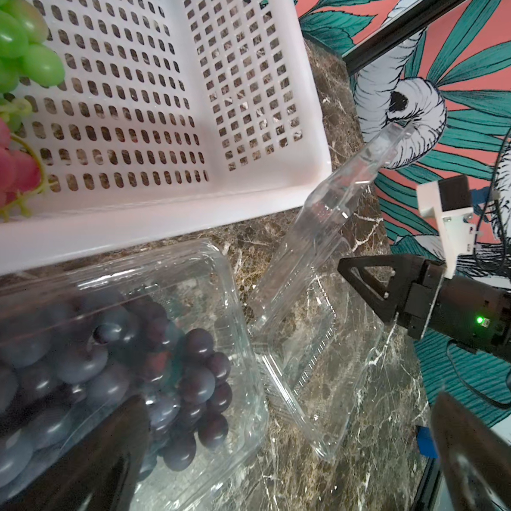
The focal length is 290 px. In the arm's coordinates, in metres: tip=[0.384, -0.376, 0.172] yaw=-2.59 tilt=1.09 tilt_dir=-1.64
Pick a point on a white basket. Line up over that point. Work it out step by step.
White basket: pixel (189, 68)
Going straight down, the gripper lands at: (168, 390)
Error right in the picture ~ 0.011 m
Error up in the picture ~ 0.251 m
Picture right, in the arm's axes = (cos(yaw), sin(yaw)) = (cos(-2.59), sin(-2.59)) = (-0.852, -0.524)
Picture up, in the arm's axes = (-sin(yaw), cos(yaw)) = (0.524, -0.852)
Move = error right * picture right + error up * picture up = 0.011 * (-0.852, -0.524) + 0.251 * (0.524, -0.852) = (0.122, -0.220) m
Target = tip + move = (0.384, -0.376) + (0.122, -0.220) = (0.506, -0.596) m
Distance to move = sqrt(0.122**2 + (-0.220)**2) = 0.252 m
Already lined up (within 0.02 m)? 0.252 >= 0.02, so no
